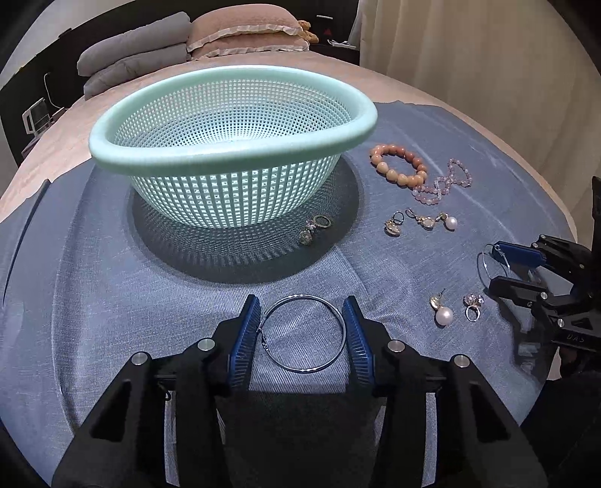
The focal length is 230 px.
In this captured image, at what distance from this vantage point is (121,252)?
0.128 metres

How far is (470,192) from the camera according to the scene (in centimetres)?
22.5

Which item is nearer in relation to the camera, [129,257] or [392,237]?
[129,257]

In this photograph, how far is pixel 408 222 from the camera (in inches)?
7.09

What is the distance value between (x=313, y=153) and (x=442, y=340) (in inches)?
5.19

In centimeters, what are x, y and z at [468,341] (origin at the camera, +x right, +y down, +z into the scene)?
(11.4, 6.5, 11.6)

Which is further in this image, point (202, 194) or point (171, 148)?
point (202, 194)

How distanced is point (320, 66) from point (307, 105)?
1.971 feet

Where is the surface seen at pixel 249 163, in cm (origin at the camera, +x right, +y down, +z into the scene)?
(-1.8, -3.0, 7.9)

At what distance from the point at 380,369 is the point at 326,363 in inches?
1.72

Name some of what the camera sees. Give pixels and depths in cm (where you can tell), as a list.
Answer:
- mint-green mesh basket (233, 150)
- blue cloth (113, 285): 11.3 cm

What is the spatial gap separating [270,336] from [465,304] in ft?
0.447

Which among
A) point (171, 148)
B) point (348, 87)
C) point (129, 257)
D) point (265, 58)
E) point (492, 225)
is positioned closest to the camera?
point (171, 148)

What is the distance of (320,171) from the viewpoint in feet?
0.412

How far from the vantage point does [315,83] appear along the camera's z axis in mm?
191

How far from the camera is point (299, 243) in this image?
0.152m

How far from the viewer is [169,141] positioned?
7.16 inches

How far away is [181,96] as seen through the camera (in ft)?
0.579
